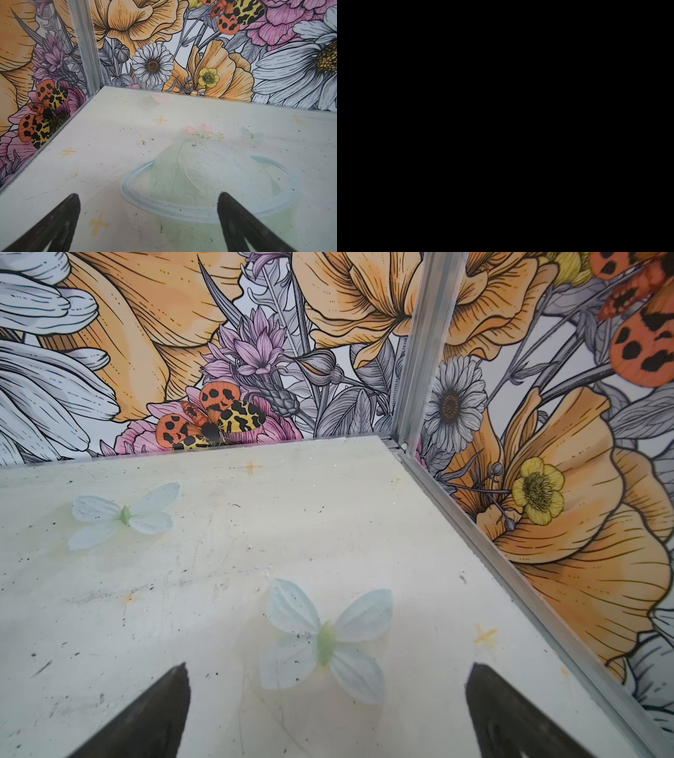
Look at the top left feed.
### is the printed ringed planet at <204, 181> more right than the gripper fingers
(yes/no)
yes

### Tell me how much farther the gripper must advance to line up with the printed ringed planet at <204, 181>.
9.6 cm

